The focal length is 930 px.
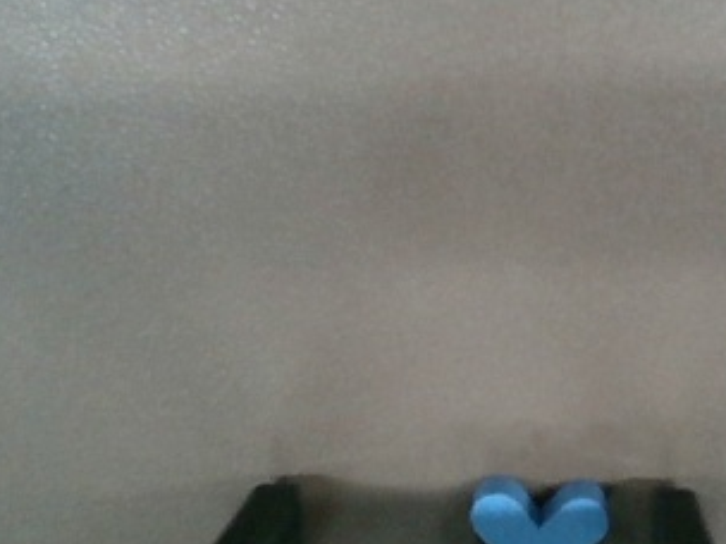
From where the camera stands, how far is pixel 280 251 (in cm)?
15.3

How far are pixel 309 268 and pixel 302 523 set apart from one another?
0.045 metres

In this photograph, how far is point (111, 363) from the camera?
0.161 metres

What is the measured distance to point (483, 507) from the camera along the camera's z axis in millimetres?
148

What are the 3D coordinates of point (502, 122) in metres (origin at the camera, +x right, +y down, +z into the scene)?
(0.022, -0.023, 0.142)

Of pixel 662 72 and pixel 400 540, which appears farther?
pixel 400 540

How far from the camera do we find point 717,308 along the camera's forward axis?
0.467 ft

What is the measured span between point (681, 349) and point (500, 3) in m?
0.062

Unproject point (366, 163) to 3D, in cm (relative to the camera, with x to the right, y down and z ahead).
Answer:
(0.1, -1.7, 14.7)

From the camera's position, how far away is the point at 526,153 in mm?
142

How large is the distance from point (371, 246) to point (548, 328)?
3.1 centimetres

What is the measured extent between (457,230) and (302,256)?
0.025 meters

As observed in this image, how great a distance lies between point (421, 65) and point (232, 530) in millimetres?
77

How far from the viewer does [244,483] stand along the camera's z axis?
0.532ft

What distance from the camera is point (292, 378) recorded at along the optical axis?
0.514 feet

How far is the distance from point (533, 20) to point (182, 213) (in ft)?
0.208

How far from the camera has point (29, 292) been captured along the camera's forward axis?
161mm

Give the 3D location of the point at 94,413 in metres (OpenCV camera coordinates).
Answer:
(-0.043, 0.023, 0.164)

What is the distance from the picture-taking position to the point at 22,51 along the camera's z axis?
0.153 metres
